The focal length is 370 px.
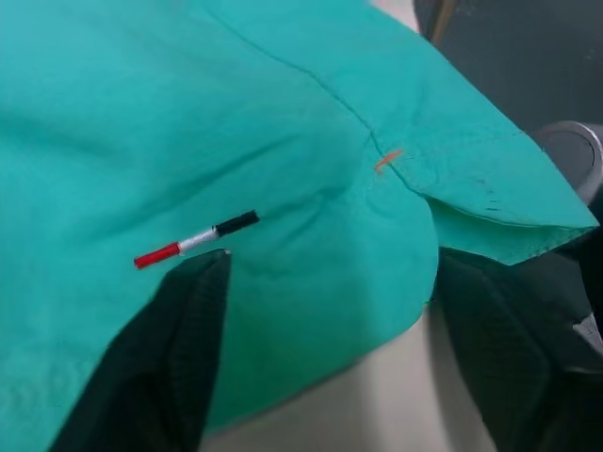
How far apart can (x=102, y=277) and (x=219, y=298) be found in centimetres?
3.8

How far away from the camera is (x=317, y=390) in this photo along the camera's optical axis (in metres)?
0.093

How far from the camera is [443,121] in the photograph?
0.379 ft

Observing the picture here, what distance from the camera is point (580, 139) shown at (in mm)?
259

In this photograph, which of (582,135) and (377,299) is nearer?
(377,299)

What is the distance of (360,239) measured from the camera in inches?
3.98

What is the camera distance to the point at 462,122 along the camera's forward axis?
0.116 m

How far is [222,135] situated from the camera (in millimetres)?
113

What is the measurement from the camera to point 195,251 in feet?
0.338

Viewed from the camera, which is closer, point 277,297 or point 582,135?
point 277,297

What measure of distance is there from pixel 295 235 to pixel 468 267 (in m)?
0.044

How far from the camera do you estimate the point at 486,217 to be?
9.7 cm

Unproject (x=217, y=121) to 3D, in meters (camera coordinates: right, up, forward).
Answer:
(-0.026, 0.033, 0.115)

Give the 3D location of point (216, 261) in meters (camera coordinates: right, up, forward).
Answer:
(-0.021, -0.008, 0.090)

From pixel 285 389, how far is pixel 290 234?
0.040m

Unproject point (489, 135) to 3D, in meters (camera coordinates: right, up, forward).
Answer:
(0.059, 0.029, 0.116)

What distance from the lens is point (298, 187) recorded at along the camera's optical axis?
107 mm

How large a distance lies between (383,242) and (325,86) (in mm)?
56

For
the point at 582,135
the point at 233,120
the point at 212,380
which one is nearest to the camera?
the point at 212,380

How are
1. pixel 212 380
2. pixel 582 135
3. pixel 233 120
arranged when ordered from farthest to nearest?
pixel 582 135, pixel 233 120, pixel 212 380

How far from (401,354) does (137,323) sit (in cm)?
6.4

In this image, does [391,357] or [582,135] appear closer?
[391,357]
